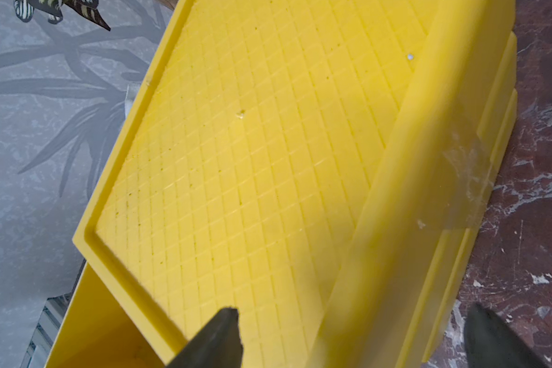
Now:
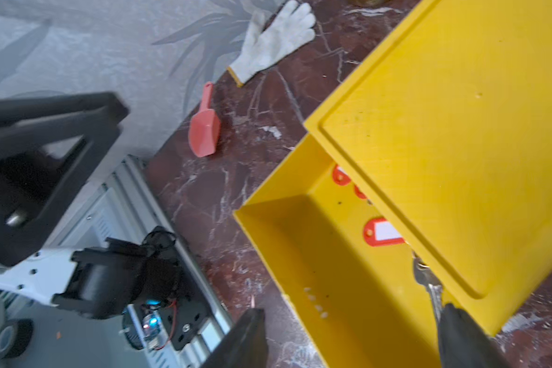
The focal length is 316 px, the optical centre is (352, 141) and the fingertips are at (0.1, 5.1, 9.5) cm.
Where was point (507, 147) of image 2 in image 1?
[280, 174]
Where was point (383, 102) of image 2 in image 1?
[150, 169]
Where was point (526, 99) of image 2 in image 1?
[291, 94]
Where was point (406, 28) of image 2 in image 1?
[161, 58]
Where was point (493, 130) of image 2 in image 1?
[263, 156]
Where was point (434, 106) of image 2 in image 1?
[200, 150]
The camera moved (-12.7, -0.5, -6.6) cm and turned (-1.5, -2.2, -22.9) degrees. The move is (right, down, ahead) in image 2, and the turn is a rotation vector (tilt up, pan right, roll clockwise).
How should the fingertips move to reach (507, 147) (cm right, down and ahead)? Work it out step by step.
Match in image 1: (280, 174)
Lens distortion: small
With the camera's turn undone = (280, 174) rotated by (1.5, 2.2, 22.9) degrees = (287, 138)
Parallax in x = 287 - 507 = -220 px
Pixels from centre = 287 - 352 = -65 px
Depth = (focal length · move right - pixels from centre · move ahead) / parallax = (316 · (-12.7) - (-65) · (-6.6)) / (-220) = (-4013.2 - 429) / (-220) = -4442.2 / (-220) = 20.2 cm
Right of the camera = (x - centre x) · depth / focal length = (507 - 352) · 20.2 / 316 = 9.9 cm
Down from the camera = (y - centre y) · depth / focal length = (147 - 141) · 20.2 / 316 = 0.4 cm
From the fingertips = (right, down, depth) - fingertips = (9.9, 0.4, 20.2) - (0.1, 5.1, 9.5) = (9.8, -4.7, 10.7) cm
Would the fingertips close on that exact spot? no
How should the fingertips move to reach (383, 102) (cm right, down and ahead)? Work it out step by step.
Match in image 1: (150, 169)
Lens distortion: small
With the camera's turn undone = (150, 169) rotated by (1.5, 2.2, 22.9) degrees = (173, 84)
Parallax in x = 173 - 383 = -210 px
Pixels from centre = 173 - 352 = -179 px
Depth = (focal length · move right - pixels from centre · move ahead) / parallax = (316 · (-12.7) - (-179) · (-6.6)) / (-210) = (-4013.2 - 1181.4) / (-210) = -5194.6 / (-210) = 24.7 cm
Right of the camera ≈ 2.4 cm
Down from the camera ≈ -2.8 cm
From the fingertips = (right, down, depth) - fingertips = (2.4, -2.8, 24.7) - (0.1, 5.1, 9.5) = (2.3, -7.9, 15.2) cm
Would the fingertips close on that exact spot? no
